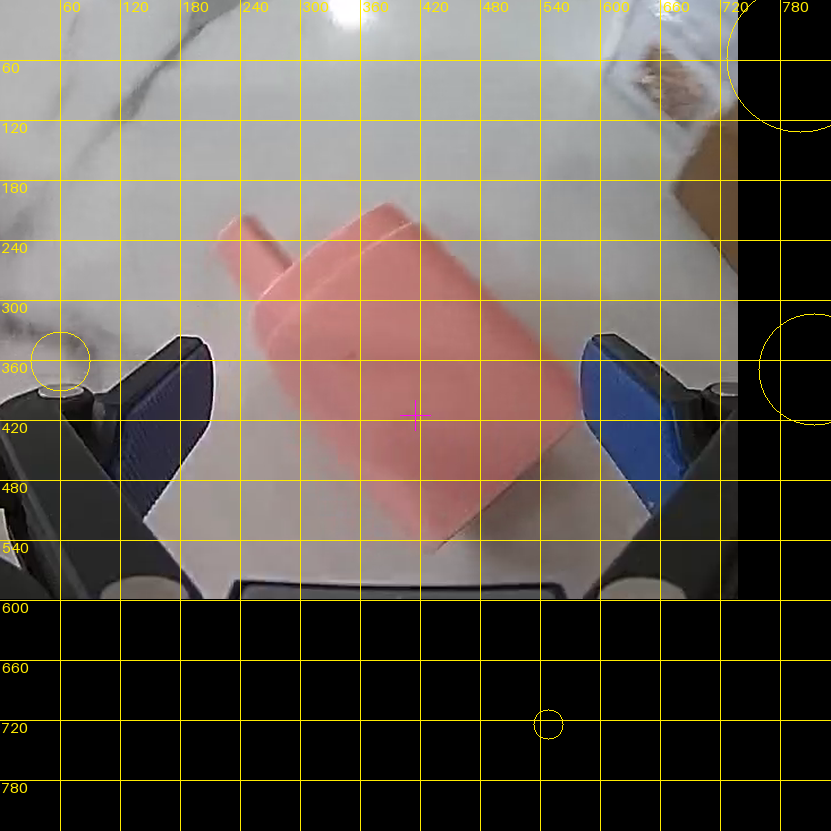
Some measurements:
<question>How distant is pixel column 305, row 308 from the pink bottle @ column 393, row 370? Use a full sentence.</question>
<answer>Going straight from the pink bottle @ column 393, row 370 to pixel column 305, row 308 covers 2.4cm.</answer>
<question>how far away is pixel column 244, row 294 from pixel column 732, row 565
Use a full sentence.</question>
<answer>The distance from pixel column 732, row 565 to pixel column 244, row 294 is 19.0cm.</answer>
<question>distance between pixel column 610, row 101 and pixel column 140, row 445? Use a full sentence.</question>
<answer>The segment joining pixel column 610, row 101 and pixel column 140, row 445 has a length of 20.8cm.</answer>
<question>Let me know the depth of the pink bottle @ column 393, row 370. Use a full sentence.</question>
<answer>From the viewpoint of this photo, the pink bottle @ column 393, row 370 is 17.9cm away.</answer>
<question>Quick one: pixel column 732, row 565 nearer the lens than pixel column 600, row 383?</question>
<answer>yep</answer>
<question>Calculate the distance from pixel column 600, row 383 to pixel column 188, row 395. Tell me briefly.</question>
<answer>Pixel column 600, row 383 and pixel column 188, row 395 are 6.6cm apart.</answer>
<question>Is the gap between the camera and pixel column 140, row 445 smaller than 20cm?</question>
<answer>yep</answer>
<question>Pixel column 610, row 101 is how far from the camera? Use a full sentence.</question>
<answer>Along the camera's viewing axis, pixel column 610, row 101 is 26.7cm out.</answer>
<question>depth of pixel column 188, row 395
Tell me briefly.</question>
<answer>The camera is separated from pixel column 188, row 395 by 13.1cm.</answer>
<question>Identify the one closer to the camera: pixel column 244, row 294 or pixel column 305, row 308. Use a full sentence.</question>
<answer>For pixel column 244, row 294 versus pixel column 305, row 308, closer to the camera is pixel column 305, row 308.</answer>
